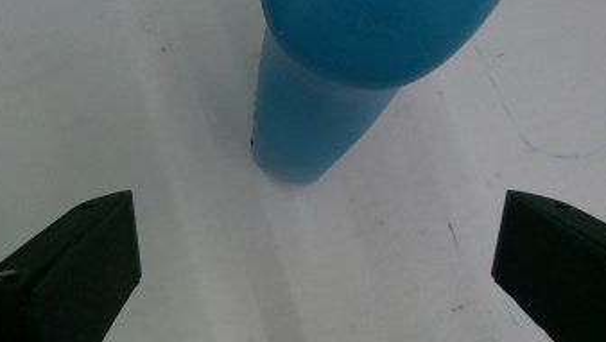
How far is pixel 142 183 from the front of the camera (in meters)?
0.207

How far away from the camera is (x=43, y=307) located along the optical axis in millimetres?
58

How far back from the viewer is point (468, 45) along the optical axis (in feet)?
0.812

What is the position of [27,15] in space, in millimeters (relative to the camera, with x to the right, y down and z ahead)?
(-157, -89, 215)

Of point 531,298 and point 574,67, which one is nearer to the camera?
point 531,298

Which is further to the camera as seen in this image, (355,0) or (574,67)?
(574,67)

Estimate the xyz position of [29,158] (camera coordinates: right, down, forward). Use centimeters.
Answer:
(-14.8, -0.7, 20.1)

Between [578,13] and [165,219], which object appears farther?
[578,13]

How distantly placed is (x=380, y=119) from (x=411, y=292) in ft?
0.326

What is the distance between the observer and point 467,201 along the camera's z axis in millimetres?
229

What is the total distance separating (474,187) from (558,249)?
0.158 metres

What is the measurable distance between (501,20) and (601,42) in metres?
0.067

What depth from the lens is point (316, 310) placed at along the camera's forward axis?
0.207m

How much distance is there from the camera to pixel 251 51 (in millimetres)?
229

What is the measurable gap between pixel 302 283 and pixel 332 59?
155 millimetres

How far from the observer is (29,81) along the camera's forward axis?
209mm

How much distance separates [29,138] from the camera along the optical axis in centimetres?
20.3
